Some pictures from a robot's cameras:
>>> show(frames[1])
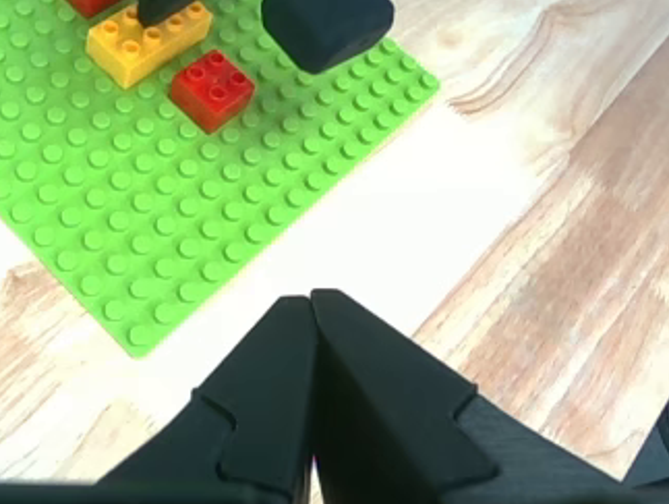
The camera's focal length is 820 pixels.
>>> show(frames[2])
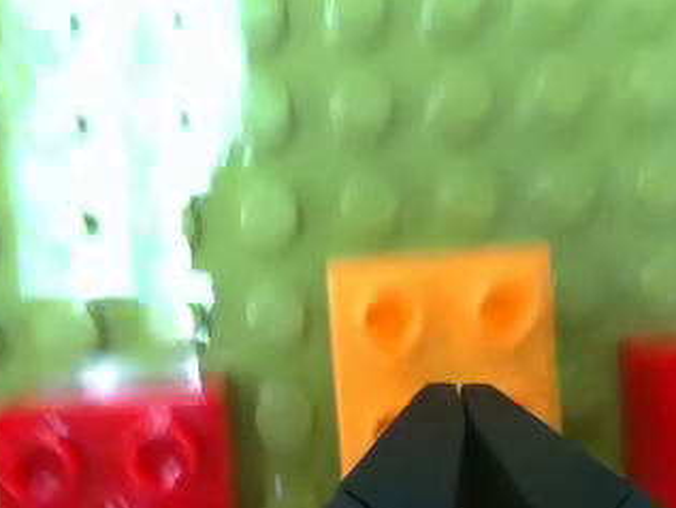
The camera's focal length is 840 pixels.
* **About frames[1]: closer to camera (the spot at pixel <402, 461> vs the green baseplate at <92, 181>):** The spot at pixel <402, 461>
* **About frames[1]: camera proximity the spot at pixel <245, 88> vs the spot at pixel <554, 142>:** The spot at pixel <245, 88>
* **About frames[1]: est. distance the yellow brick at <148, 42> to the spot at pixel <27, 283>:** 0.140 metres
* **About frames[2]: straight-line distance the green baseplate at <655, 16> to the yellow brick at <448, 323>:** 0.068 metres
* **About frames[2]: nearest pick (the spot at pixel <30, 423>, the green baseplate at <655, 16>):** The spot at pixel <30, 423>
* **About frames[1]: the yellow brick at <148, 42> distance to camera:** 0.406 metres
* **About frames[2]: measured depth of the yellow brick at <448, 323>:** 0.117 metres
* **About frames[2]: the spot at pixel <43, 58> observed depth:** 0.138 metres
